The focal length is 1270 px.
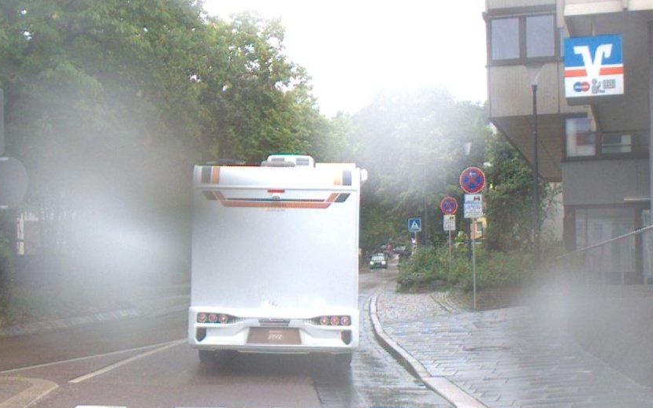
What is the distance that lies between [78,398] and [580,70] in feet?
41.7

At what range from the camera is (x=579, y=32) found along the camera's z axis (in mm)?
25374

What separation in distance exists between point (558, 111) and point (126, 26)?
18761 mm

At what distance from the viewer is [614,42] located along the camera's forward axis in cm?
2314

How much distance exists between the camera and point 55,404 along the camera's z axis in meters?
13.1

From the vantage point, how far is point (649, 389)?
1330 cm

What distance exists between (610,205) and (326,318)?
2908cm

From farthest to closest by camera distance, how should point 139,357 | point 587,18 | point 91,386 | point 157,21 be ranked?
point 157,21, point 587,18, point 139,357, point 91,386

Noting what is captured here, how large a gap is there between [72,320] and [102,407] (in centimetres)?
1685

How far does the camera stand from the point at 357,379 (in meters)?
16.2

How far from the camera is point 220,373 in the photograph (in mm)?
16136

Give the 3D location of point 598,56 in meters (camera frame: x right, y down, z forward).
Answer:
(4.90, -2.54, 23.20)

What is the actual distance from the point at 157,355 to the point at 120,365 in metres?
1.42

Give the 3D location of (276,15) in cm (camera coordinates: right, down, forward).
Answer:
(-232, -819, 5829)

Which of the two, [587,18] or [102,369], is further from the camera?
[587,18]

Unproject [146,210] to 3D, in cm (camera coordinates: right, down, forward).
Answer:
(-816, 29, 5752)

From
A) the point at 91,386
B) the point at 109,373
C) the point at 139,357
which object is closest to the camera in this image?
the point at 91,386

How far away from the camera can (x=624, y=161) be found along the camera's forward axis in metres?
43.6

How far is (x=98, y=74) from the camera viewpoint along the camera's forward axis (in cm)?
2782

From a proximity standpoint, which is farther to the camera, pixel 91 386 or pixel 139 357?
pixel 139 357

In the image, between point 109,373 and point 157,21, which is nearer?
point 109,373

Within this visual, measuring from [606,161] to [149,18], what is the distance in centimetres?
2038

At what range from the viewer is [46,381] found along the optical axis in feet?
49.6
